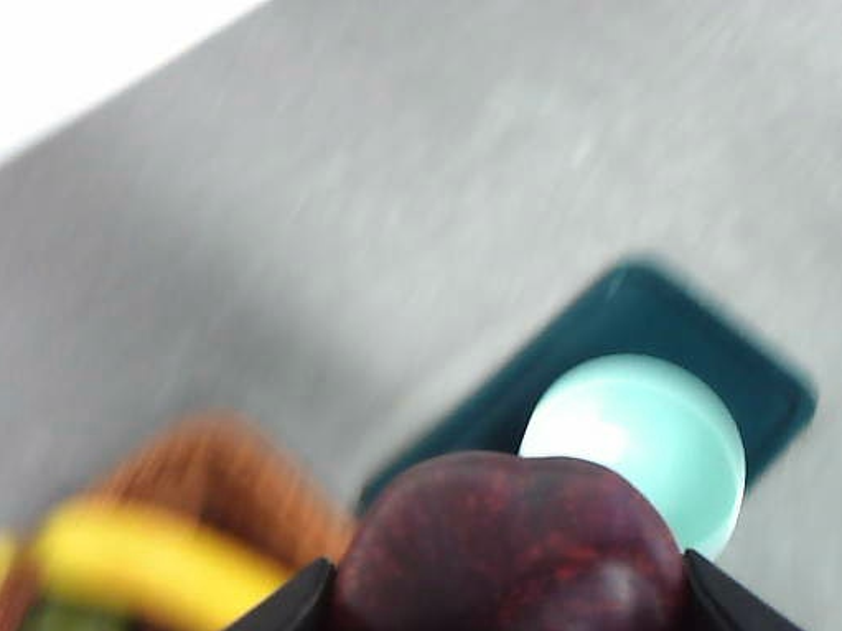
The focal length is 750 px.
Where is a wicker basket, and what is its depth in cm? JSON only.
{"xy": [210, 468], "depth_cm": 40.1}
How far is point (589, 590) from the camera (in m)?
0.098
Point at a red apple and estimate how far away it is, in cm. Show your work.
Position in the image: (509, 600)
Edges: (333, 621), (684, 621)
Size in pixels = 684 − 333 = 351 px
True size ≈ 4.9 cm
Distance from the camera = focal length × true size / size in pixels = 750 × 4.9 / 351 = 10.5 cm
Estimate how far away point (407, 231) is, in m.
0.519
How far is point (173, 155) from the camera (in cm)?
53.3
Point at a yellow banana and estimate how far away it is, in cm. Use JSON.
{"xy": [144, 560], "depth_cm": 35.6}
